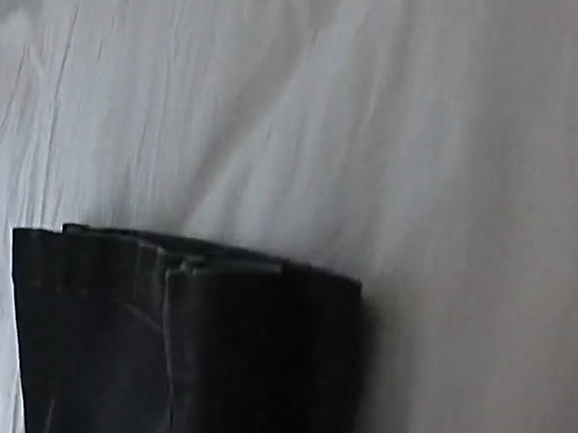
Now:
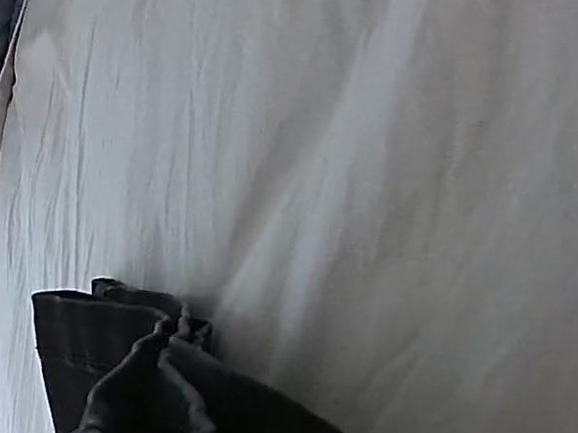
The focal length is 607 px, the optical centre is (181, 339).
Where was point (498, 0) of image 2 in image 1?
[412, 14]
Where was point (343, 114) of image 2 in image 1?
[291, 91]
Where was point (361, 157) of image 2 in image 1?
[301, 123]
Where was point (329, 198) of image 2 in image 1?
[274, 154]
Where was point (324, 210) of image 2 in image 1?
[270, 163]
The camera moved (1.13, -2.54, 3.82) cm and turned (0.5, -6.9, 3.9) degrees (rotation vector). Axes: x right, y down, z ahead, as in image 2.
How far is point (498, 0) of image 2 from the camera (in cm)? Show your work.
In image 1: (412, 14)
Lens distortion: too large to triangulate
Depth ≈ 8.8 cm
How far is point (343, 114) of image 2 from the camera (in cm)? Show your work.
In image 1: (291, 91)
Lens distortion: too large to triangulate
Depth ≈ 13.8 cm
